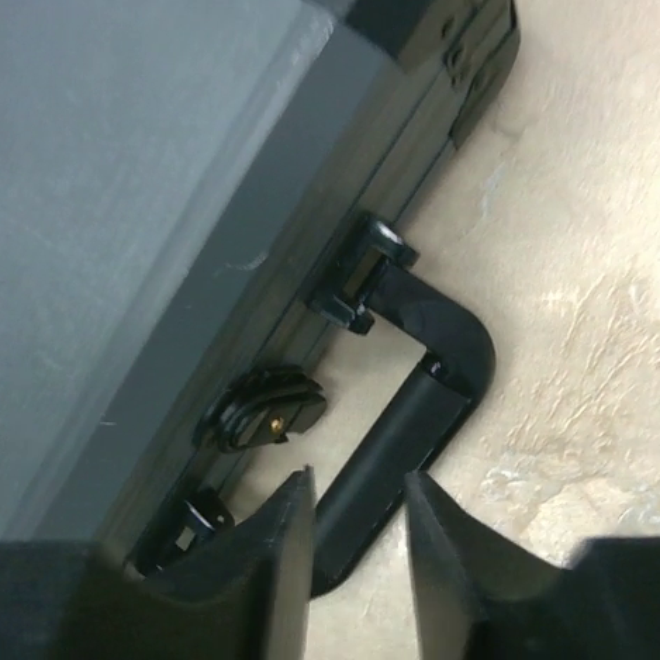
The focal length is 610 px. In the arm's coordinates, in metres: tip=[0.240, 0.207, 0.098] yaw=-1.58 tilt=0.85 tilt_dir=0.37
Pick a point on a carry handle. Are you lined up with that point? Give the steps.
Carry handle: pixel (443, 389)
Where the gripper would land if lowered straight down: (443, 438)
Error right in the picture ≈ 0.002 m
Error up in the picture ≈ 0.018 m
Picture right, in the arm's axes = (cos(yaw), sin(yaw)) = (cos(-1.58), sin(-1.58)) = (-0.009, -1.000)
Picture up, in the arm's axes = (-sin(yaw), cos(yaw)) = (1.000, -0.009)
Move = error right × picture right + error up × picture up = 0.002 × (-0.009, -1.000) + 0.018 × (1.000, -0.009) = (0.018, -0.002) m
Goal = tip + move = (0.240, 0.207) + (0.018, -0.002) = (0.258, 0.205) m
Length of the move = √(0.018² + (-0.002)²) = 0.018 m
Lined up (within 0.02 m)? 0.018 < 0.02, so yes
